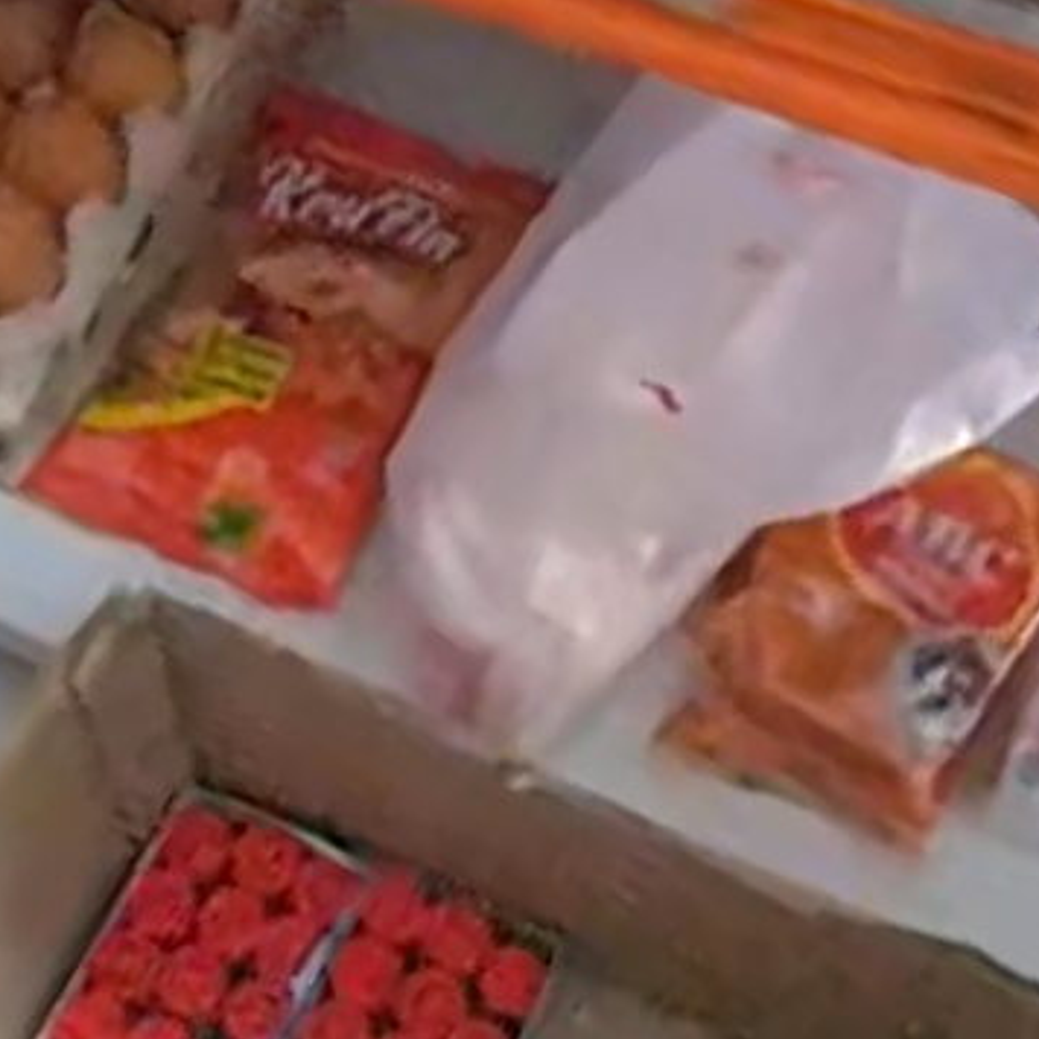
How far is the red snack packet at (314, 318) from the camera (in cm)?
73.8
